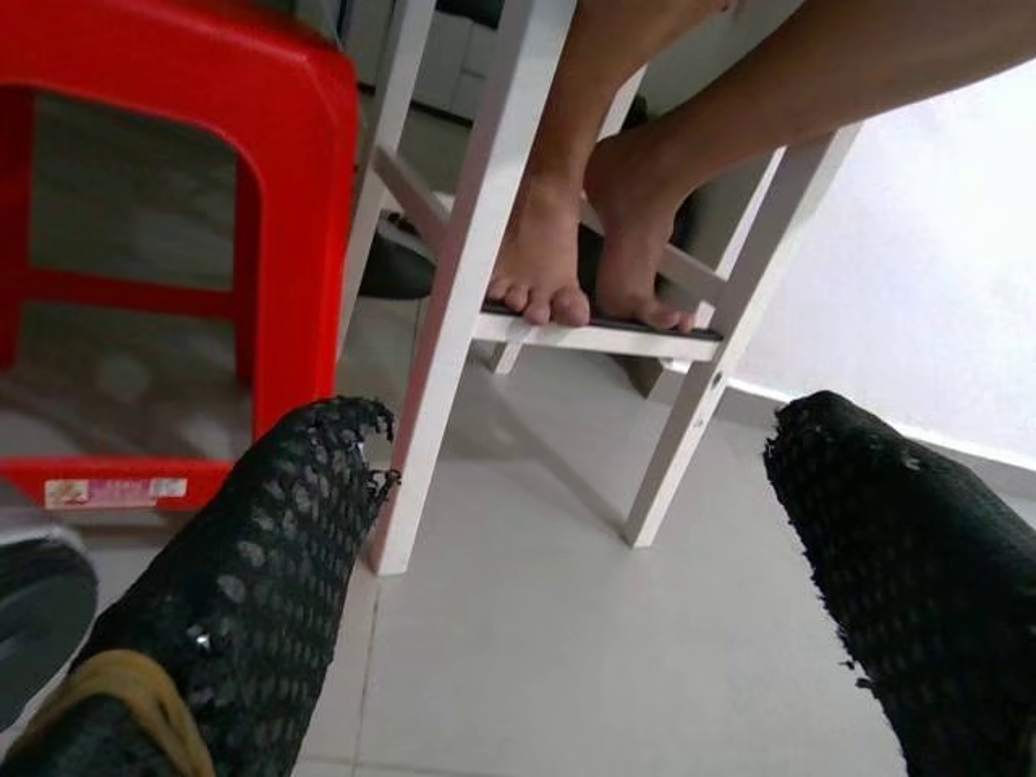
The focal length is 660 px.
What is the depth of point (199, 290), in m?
0.78
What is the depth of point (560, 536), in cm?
79.4
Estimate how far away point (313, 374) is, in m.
0.52
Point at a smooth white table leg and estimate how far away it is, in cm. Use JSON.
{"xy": [806, 169], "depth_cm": 62.4}
